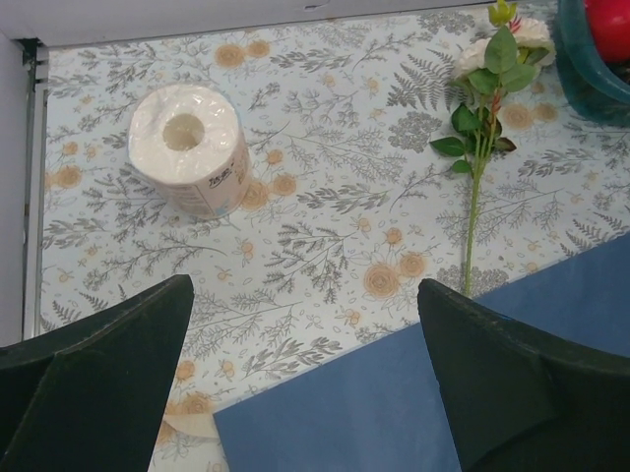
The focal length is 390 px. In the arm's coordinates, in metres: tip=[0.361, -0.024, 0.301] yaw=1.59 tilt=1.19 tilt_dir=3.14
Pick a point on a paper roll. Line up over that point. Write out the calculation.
Paper roll: pixel (187, 140)
Going straight down, the gripper lands at: (295, 336)
Gap right in the picture ≈ -0.107 m
Gap up in the picture ≈ 0.176 m
Picture right, in the arm's axes = (cos(yaw), sin(yaw)) = (cos(1.59), sin(1.59)) = (-0.019, 1.000)
Picture up, in the arm's axes = (-sin(yaw), cos(yaw)) = (-1.000, -0.019)
Move = gap right × picture right + gap up × picture up = -0.107 × (-0.019, 1.000) + 0.176 × (-1.000, -0.019) = (-0.174, -0.110) m
Target = tip + move = (0.361, -0.024) + (-0.174, -0.110) = (0.187, -0.134) m
Length of the move = √((-0.174)² + (-0.110)²) = 0.206 m
Lined up to begin with (within 0.02 m)? 0.206 ≥ 0.02, so no
